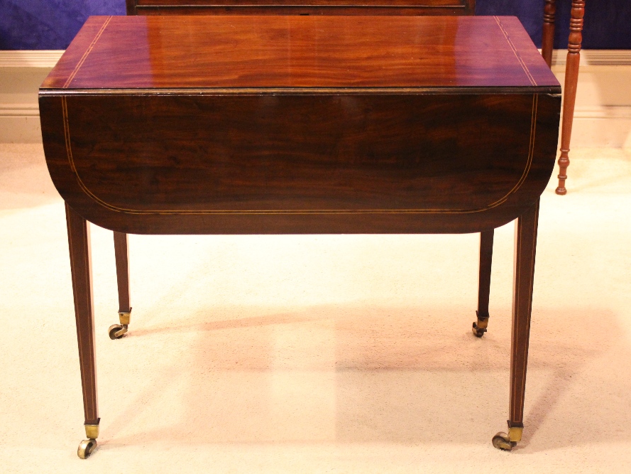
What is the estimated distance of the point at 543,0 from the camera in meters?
3.32

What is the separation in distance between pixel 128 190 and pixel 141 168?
51mm

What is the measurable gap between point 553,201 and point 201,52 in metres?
1.80

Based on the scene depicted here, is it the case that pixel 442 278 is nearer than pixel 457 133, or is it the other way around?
pixel 457 133

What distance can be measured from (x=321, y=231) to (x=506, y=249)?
1256mm

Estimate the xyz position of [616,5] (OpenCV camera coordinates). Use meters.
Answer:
(1.23, -0.94, 3.34)

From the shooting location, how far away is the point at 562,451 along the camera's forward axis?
1.79 m

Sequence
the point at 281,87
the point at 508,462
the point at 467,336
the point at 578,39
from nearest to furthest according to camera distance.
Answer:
the point at 281,87
the point at 508,462
the point at 467,336
the point at 578,39

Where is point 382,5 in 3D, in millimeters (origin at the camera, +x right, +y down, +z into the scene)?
(191, -656, 2316)

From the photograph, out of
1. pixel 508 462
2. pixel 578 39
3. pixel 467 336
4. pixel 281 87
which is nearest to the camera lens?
pixel 281 87

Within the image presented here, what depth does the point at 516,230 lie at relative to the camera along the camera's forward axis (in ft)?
5.41

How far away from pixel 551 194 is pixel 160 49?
1.89m

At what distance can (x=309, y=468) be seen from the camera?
1737mm

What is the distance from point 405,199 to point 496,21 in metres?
0.60

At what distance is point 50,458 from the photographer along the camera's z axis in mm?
1769

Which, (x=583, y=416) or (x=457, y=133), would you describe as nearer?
(x=457, y=133)

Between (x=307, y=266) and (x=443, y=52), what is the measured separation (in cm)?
108

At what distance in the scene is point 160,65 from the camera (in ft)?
5.20

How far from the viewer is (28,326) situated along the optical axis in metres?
2.26

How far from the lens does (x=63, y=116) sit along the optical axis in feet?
4.77

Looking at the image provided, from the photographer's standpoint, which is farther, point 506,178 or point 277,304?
point 277,304

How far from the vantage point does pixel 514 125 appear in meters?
1.48

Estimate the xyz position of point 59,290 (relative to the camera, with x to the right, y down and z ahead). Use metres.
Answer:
(-0.77, 0.16, 2.45)
